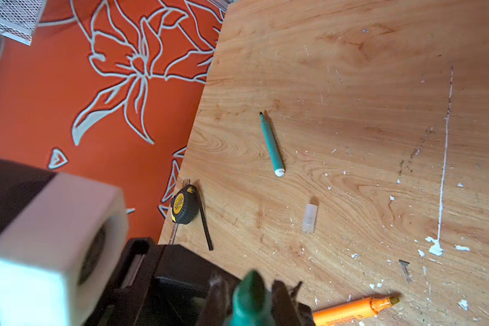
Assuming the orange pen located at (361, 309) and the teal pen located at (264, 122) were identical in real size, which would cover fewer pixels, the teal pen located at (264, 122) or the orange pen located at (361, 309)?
the teal pen

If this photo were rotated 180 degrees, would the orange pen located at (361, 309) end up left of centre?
yes

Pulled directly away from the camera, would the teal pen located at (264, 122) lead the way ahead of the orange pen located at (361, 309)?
yes

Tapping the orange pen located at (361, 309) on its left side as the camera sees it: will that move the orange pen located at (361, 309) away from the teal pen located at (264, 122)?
yes

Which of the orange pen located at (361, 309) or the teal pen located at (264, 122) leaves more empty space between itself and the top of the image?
the orange pen

